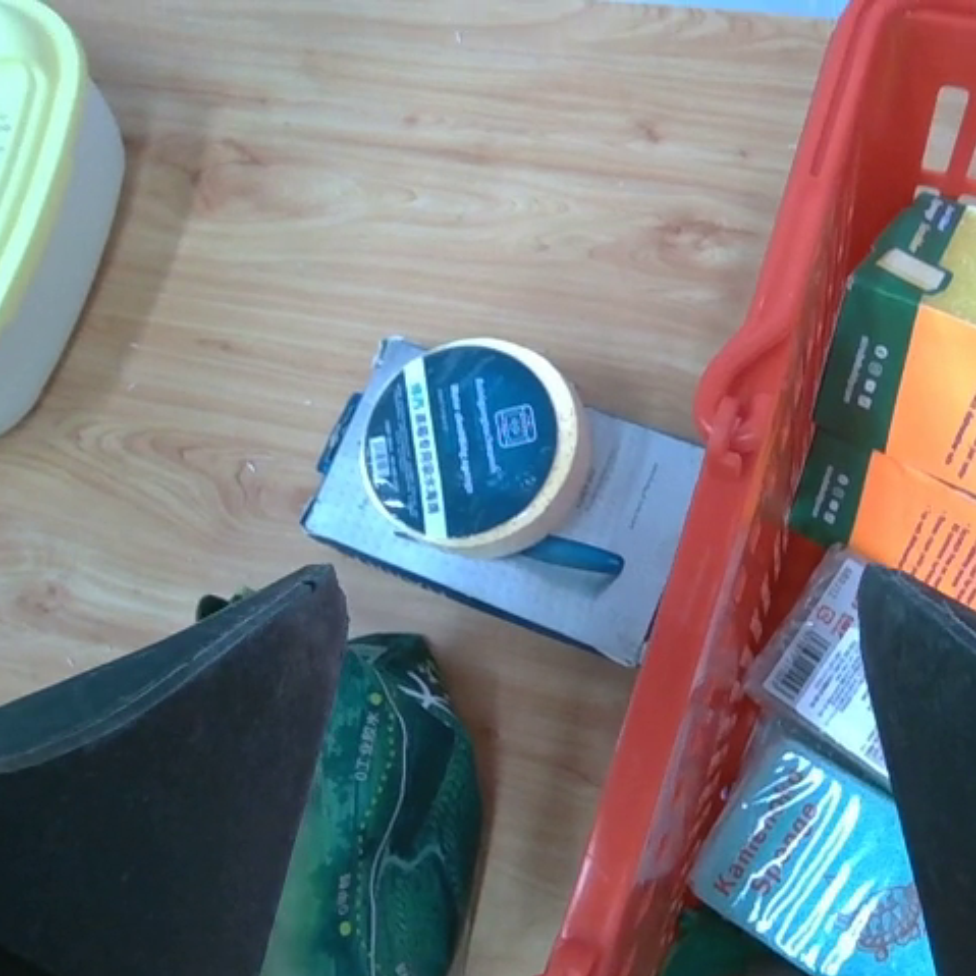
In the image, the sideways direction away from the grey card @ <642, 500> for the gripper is left.
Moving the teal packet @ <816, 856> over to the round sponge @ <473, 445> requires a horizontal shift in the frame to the left.
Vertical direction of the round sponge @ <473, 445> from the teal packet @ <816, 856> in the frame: up
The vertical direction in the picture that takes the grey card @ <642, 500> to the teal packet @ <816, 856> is down.
